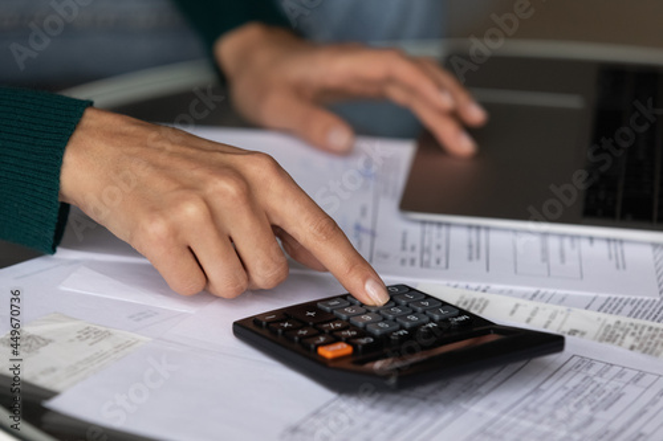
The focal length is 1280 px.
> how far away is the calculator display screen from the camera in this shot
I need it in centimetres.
56.1 cm
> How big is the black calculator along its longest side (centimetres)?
14.7 cm
